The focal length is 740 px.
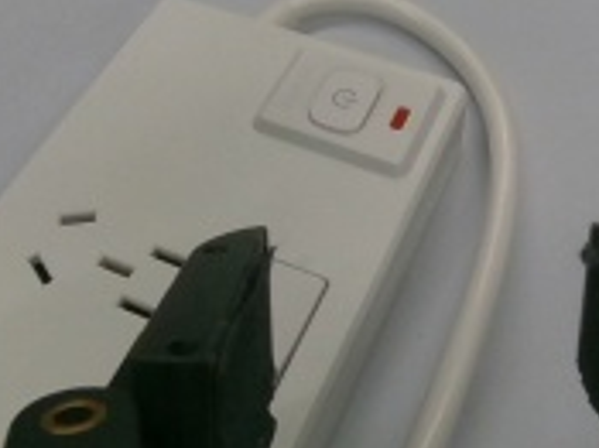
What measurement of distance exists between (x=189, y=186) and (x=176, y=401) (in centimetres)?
9.9

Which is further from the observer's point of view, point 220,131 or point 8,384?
point 220,131

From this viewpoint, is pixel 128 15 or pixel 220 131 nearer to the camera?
pixel 220 131

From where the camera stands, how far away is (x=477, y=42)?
220 mm

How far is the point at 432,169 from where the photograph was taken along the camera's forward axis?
0.169 m

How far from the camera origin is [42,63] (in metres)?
0.226

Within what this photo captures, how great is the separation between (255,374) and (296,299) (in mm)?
61

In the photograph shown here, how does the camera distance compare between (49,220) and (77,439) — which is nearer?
(77,439)

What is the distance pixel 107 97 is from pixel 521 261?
0.109m

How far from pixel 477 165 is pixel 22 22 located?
147 mm

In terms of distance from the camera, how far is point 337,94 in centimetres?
17.7

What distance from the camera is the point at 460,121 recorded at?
0.181m

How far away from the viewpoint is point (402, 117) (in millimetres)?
173

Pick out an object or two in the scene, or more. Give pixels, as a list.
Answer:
- cable (463, 330)

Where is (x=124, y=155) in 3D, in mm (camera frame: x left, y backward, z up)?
(40, -174, 16)

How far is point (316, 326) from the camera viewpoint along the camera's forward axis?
0.486 feet

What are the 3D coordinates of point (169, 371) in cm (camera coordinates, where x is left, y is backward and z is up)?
(1.3, -7.3, -1.4)

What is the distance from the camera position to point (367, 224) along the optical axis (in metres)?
0.160
